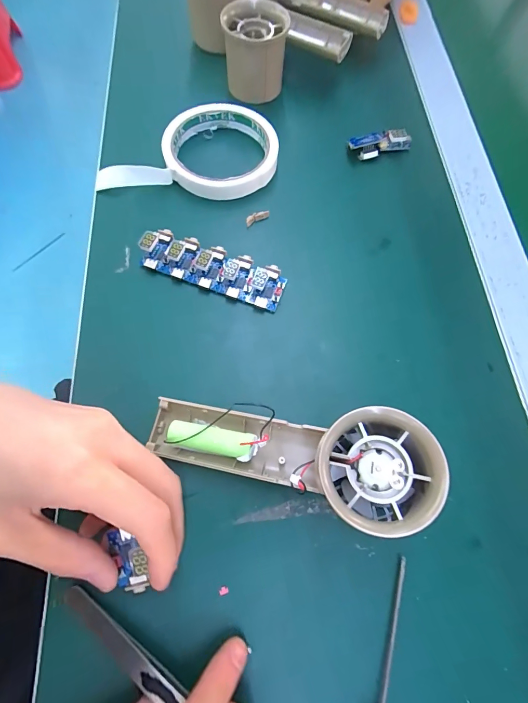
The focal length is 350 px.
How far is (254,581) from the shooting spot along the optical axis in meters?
0.195

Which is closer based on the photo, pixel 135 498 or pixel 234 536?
pixel 135 498

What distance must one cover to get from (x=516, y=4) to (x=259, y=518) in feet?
5.598

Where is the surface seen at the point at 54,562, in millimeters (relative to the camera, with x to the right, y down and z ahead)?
(-95, 96, 158)

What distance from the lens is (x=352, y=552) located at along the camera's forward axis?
0.202 m

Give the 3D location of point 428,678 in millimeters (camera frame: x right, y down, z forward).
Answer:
(87, 172, 183)

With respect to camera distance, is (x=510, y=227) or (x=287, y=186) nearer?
(x=510, y=227)

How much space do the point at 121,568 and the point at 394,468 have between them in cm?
14.9

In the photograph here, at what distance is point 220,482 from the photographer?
21.4 centimetres

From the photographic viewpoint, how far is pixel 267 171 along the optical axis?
0.925 feet

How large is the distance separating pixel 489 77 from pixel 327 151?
60.60 inches

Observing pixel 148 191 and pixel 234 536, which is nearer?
pixel 234 536

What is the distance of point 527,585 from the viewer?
199mm

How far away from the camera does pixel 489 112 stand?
149.7 cm

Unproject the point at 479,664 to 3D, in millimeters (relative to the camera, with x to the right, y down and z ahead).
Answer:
(115, 167, 186)

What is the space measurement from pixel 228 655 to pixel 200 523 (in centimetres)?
6.3

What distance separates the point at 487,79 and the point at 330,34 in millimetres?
1513

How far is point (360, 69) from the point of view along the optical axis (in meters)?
0.338

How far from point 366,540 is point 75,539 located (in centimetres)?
15.6

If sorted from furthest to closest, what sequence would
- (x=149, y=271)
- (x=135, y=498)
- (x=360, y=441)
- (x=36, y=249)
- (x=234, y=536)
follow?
(x=36, y=249) > (x=149, y=271) > (x=234, y=536) > (x=360, y=441) > (x=135, y=498)

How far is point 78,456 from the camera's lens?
14.4 centimetres

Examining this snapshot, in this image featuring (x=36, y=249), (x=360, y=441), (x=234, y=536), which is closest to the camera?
(x=360, y=441)

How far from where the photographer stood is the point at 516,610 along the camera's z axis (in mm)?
194
